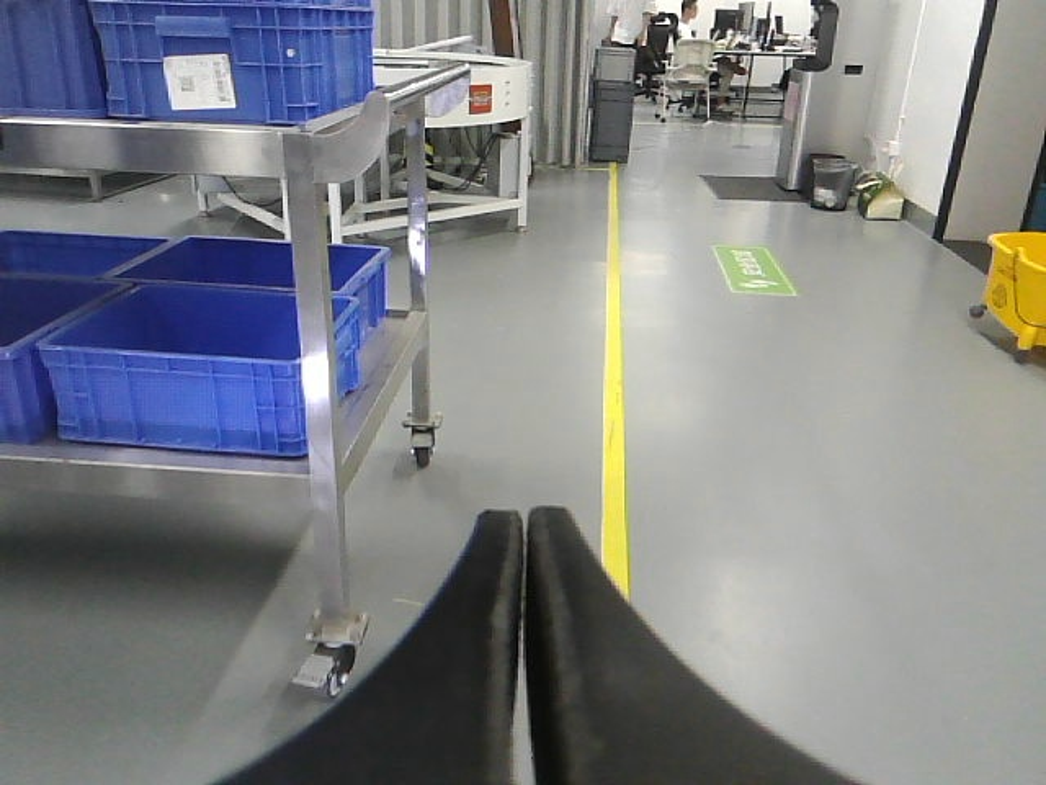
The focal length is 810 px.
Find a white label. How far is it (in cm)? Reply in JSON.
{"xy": [198, 77], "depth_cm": 117.0}
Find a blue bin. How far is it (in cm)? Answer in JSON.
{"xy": [172, 367], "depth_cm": 123.0}
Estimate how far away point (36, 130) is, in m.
1.031
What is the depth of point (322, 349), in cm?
112.2
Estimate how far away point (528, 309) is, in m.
3.078
